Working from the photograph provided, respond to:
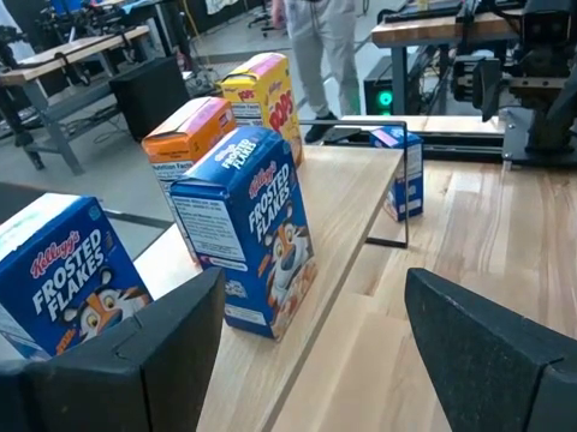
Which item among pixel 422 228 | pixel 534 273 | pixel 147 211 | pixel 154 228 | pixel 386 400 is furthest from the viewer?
pixel 147 211

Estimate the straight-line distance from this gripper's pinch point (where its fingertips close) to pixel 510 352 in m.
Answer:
0.05

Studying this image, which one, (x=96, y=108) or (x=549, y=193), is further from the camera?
(x=96, y=108)

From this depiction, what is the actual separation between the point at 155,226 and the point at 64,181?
1318 millimetres

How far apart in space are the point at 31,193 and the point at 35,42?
155.7 cm

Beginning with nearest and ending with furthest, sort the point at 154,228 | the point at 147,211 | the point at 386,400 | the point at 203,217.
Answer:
the point at 203,217 → the point at 386,400 → the point at 154,228 → the point at 147,211

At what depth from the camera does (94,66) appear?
3.76 metres

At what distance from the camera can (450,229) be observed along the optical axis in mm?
540

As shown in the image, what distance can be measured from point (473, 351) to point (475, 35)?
1.70 metres

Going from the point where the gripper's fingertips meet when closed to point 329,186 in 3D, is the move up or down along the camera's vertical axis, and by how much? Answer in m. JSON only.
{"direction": "up", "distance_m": 0.051}

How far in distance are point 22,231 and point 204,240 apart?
0.10m

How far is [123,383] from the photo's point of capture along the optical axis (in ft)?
0.17

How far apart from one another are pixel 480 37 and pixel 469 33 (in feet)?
0.14

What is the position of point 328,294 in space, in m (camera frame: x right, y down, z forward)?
(0.030, 0.059, 0.290)

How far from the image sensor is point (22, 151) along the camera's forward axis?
3.81 metres

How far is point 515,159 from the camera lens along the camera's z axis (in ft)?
1.99

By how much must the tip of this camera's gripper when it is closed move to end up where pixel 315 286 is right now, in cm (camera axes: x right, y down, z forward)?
(1.2, 3.4, 19.1)

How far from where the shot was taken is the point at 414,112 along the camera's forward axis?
6.941 feet

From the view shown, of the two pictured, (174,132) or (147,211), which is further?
(147,211)

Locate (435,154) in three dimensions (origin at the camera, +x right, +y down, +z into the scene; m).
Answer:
(0.260, -0.109, 0.690)

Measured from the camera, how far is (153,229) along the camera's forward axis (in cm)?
225.7

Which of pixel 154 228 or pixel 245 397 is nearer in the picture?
pixel 245 397

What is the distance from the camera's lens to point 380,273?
0.50m

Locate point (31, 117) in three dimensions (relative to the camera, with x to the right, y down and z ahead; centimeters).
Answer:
(-232.3, -89.7, 347.6)

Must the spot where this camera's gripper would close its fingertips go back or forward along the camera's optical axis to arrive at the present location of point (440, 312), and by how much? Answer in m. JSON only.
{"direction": "back", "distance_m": 0.022}

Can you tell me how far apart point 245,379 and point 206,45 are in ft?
19.99

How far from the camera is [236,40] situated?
5.63 meters
